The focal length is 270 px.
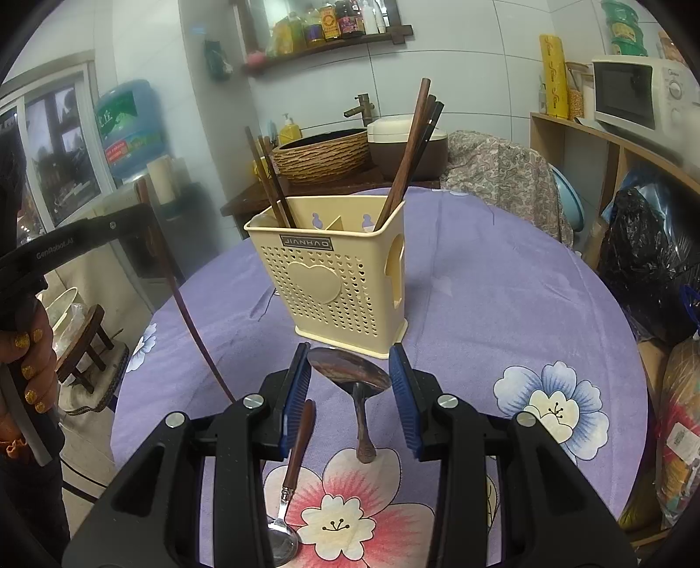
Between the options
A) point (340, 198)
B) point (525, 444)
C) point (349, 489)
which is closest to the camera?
point (525, 444)

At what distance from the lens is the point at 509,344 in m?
0.254

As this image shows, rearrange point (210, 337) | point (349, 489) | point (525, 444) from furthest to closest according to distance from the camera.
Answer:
point (210, 337)
point (349, 489)
point (525, 444)

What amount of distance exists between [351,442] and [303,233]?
18.8 cm

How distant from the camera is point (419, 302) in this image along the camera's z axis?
33.5 centimetres

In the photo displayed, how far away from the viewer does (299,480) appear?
7.38 inches

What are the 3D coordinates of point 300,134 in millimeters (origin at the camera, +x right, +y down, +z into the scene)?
(-232, -696, 1115)

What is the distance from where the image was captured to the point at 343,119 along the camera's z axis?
1.050m

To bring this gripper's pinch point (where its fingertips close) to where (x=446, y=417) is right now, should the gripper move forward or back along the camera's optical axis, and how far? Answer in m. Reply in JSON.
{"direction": "back", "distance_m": 0.062}

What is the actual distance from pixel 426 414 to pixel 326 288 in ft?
0.600

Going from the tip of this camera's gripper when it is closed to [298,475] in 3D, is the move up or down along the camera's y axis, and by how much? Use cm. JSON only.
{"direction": "down", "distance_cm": 13.6}

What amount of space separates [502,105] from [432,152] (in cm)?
62.9

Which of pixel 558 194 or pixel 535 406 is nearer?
pixel 535 406

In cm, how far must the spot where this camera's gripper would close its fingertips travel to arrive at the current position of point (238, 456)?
8.4

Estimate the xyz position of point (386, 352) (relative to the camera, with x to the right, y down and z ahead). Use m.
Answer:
(0.038, 0.075, 0.279)

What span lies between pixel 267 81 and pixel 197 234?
0.796 m

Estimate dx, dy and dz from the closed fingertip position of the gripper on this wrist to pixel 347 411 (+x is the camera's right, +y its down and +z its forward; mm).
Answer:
(-4, 88, 110)

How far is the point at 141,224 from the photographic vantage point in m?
0.149

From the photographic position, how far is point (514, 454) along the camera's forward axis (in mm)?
50

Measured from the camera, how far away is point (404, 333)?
30.0 cm

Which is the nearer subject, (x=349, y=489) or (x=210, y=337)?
(x=349, y=489)

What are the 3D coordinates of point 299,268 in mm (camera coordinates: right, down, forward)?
(-46, -13, 242)

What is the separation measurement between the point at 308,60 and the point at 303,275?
46.51 inches

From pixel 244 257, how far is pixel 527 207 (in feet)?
2.583

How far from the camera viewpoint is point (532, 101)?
776 mm

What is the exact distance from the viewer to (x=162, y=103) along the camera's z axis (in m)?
0.708

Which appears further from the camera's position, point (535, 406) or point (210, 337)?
point (210, 337)
